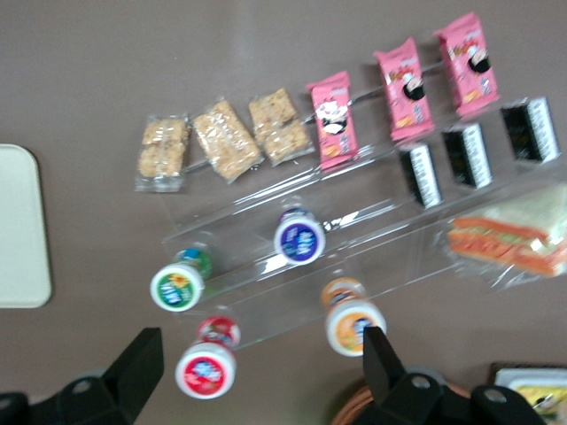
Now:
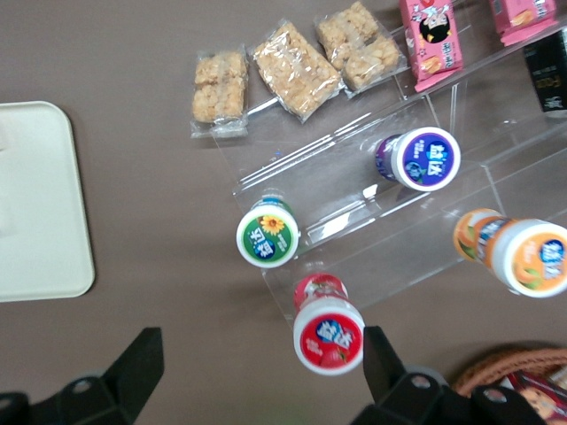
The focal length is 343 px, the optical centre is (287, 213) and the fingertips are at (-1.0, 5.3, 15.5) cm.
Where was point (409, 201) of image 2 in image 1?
[291, 267]
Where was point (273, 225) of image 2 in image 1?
[180, 281]
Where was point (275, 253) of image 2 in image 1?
[180, 301]
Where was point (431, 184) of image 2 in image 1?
[301, 260]
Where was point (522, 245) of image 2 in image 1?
[341, 320]
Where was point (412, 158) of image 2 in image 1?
[287, 241]
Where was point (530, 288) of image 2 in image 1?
[346, 349]
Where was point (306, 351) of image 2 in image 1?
[186, 381]
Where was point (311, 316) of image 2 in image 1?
[190, 357]
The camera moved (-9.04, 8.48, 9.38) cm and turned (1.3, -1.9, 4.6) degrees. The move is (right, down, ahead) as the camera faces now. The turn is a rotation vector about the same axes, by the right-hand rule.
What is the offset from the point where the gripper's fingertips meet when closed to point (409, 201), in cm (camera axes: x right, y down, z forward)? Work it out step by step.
Same point in image 1: (291, 267)
Lens distortion: small
Without the rotation = (291, 267) rotated by (-1.3, 1.9, -4.6) degrees = (307, 274)
Disparity in x = 307 - 409 = -102 px
Pixels from centre = 307 - 287 = 20 px
Depth = (focal length · move right - pixels from centre · move ahead) / disparity = (343 · (-9.04) - 20 · 9.38) / (-102) = (-3100.72 - 187.6) / (-102) = -3288.32 / (-102) = 32.2 cm
Right of the camera = (x - centre x) · depth / focal length = (409 - 287) · 32.2 / 343 = 11.5 cm
Down from the camera = (y - centre y) · depth / focal length = (201 - 213) · 32.2 / 343 = -1.1 cm
From the fingertips = (right, down, depth) - fingertips = (11.5, -1.1, 32.2) - (-1.0, 5.3, 15.5) = (12.5, -6.4, 16.7) cm
Between the fingers? no
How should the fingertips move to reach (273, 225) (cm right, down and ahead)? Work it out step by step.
Same point in image 1: (180, 281)
Lens distortion: small
Without the rotation = (180, 281) rotated by (-1.3, 1.9, -4.6) degrees = (198, 296)
Disparity in x = 198 - 273 = -75 px
Pixels from centre = 198 - 287 = -89 px
Depth = (focal length · move right - pixels from centre · move ahead) / disparity = (343 · (-9.04) - (-89) · 9.38) / (-75) = (-3100.72 - (-834.82)) / (-75) = -2265.9 / (-75) = 30.2 cm
Right of the camera = (x - centre x) · depth / focal length = (273 - 287) · 30.2 / 343 = -1.2 cm
Down from the camera = (y - centre y) · depth / focal length = (225 - 213) · 30.2 / 343 = 1.1 cm
From the fingertips = (right, down, depth) - fingertips = (-1.2, 1.1, 30.2) - (-1.0, 5.3, 15.5) = (-0.2, -4.2, 14.7) cm
Between the fingers? no
